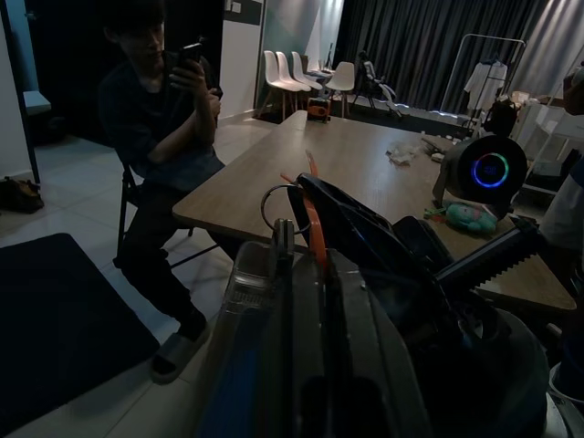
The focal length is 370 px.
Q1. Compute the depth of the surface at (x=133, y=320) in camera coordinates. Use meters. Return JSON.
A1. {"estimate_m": 1.264}

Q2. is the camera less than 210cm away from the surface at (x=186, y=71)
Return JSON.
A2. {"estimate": true}

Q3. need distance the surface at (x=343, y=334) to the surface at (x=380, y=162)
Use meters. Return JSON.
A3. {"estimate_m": 1.073}

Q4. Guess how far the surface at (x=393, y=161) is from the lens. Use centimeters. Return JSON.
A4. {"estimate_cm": 112.6}

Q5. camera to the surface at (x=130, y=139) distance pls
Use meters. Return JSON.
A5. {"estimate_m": 1.261}

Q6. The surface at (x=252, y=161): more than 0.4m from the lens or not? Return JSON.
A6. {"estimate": true}

